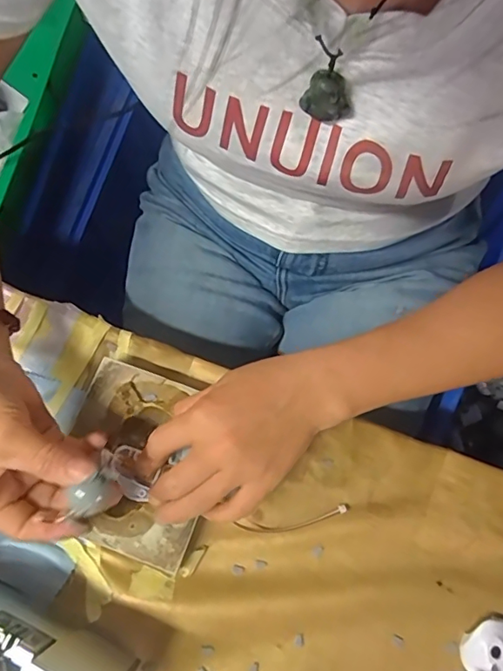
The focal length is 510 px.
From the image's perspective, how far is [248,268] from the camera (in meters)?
0.50

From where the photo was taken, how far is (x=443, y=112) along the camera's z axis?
0.25 metres

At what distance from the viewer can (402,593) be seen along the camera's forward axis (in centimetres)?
34.5

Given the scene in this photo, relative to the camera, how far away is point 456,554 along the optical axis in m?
0.35

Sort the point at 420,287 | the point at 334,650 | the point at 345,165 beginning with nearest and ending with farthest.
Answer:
the point at 345,165 → the point at 334,650 → the point at 420,287

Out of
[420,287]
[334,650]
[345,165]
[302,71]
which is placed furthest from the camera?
[420,287]

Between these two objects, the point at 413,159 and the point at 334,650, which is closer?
the point at 413,159

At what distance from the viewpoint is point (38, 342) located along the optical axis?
39.3cm

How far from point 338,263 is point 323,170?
0.522 ft

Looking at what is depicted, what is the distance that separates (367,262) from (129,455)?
262 millimetres

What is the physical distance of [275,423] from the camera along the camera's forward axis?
0.29m

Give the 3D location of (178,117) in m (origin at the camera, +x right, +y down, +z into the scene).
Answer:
(-0.042, -0.127, 0.298)

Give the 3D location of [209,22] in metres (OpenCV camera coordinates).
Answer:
(-0.020, -0.147, 0.241)

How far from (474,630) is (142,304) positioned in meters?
0.37

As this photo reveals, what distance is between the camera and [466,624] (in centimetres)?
34.0

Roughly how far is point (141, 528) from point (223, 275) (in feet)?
0.80

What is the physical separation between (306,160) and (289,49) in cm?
6.1

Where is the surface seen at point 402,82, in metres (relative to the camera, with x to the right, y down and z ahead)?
(0.075, -0.126, 0.254)

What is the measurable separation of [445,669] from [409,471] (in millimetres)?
126

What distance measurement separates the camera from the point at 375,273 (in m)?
0.47

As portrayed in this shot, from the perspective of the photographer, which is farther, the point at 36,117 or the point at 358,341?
the point at 36,117

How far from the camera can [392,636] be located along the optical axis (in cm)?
33.9

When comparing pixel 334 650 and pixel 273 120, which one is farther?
pixel 334 650
